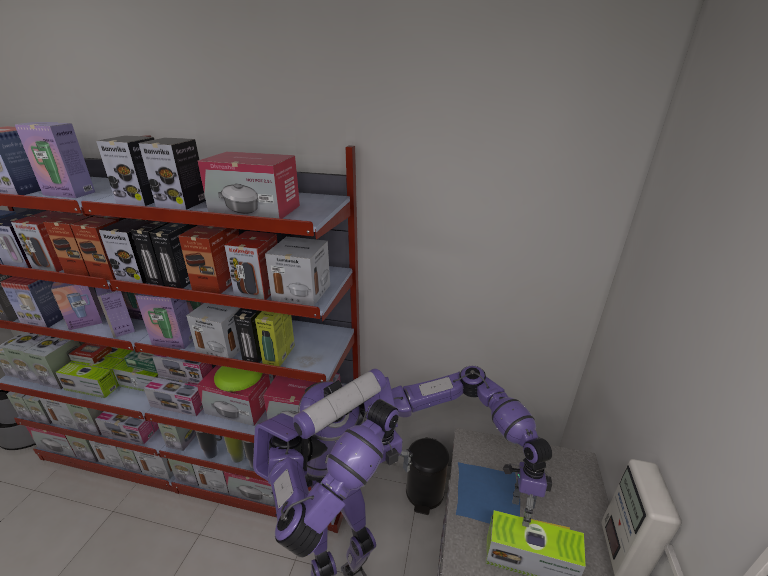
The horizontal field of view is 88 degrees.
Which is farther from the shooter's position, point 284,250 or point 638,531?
point 284,250

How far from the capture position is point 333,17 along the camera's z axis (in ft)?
5.198

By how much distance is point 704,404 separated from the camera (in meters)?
1.064

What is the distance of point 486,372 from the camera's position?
2226 millimetres

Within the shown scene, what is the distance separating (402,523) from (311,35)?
2.609 meters

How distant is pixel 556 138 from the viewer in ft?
5.270

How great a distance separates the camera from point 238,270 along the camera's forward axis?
5.592ft

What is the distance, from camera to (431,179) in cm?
179.5

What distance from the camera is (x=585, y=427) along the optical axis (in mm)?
1949

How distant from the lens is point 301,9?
1596 mm

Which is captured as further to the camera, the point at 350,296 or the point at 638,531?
the point at 350,296

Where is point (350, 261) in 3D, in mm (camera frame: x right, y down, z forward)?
(-171, -135, 2031)

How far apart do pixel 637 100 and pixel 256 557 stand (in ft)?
9.394

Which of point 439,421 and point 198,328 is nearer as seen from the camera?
point 198,328

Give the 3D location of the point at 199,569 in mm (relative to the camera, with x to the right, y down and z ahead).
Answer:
(-1007, 1537, 2173)

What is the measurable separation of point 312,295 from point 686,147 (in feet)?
4.739

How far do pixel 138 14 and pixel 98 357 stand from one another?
72.91 inches

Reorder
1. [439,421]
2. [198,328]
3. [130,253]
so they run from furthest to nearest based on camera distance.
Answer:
[439,421] > [198,328] > [130,253]

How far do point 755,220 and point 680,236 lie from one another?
1.104 feet

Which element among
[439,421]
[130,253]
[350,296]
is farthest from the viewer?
[439,421]

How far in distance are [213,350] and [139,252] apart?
0.565m

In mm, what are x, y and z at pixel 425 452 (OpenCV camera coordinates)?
(249, 988, 2390)

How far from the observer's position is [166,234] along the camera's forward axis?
5.603 feet
